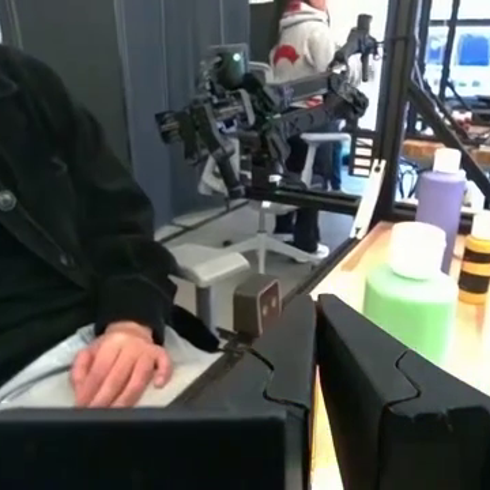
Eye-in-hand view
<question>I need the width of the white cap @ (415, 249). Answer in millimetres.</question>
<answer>28 mm</answer>
